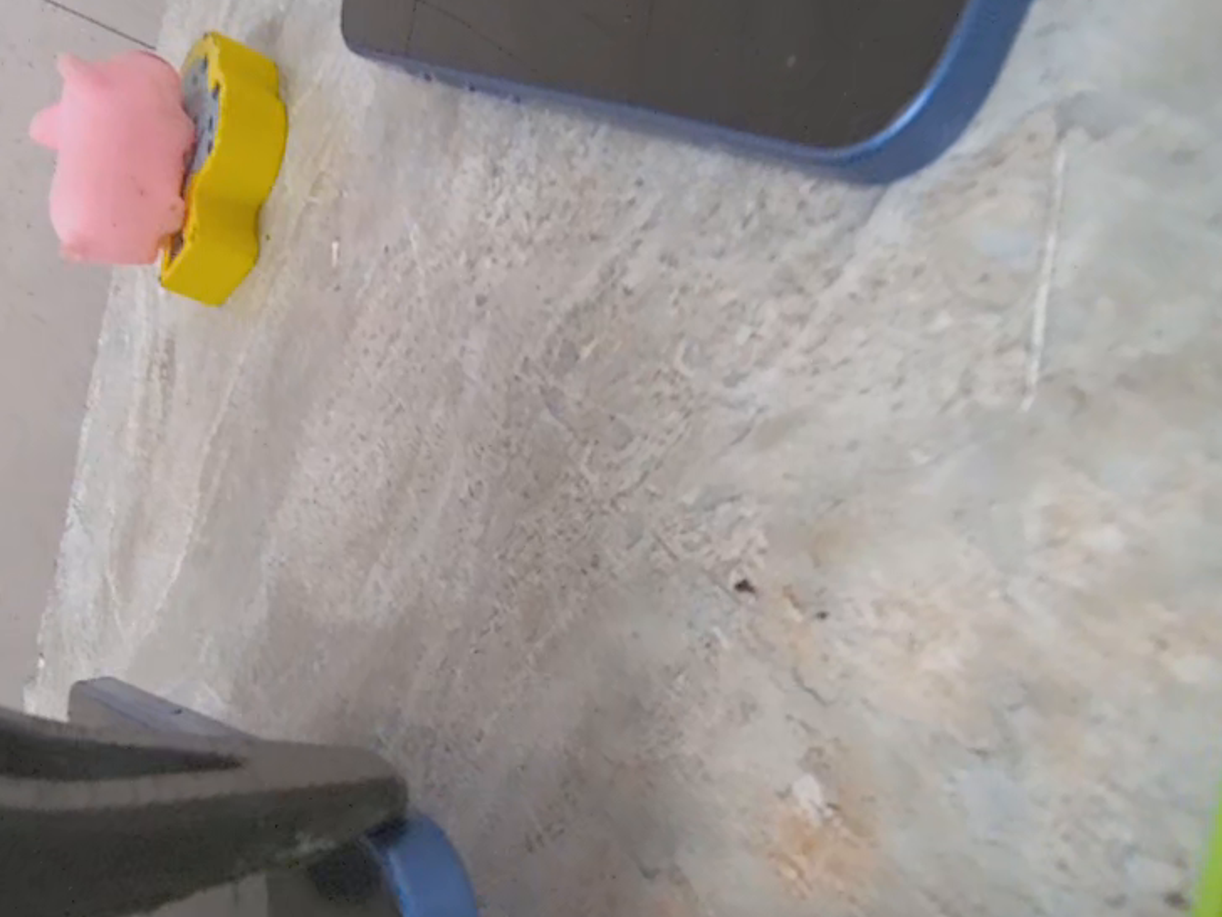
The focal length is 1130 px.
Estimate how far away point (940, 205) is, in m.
0.114
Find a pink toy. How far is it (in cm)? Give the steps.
Location: (120, 128)
Edge pixels: (57, 162), (190, 154)
Apparent size = sqrt((190 - 57)**2 + (162 - 154)**2) = 133 px
Actual size ~ 2.9 cm
Distance = focal length * actual size / apparent size = 1130 * 2.9 / 133 = 24.6 cm
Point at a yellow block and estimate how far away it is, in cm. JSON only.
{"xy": [208, 254], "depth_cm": 26.5}
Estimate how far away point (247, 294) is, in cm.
26.7
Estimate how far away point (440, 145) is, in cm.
20.1
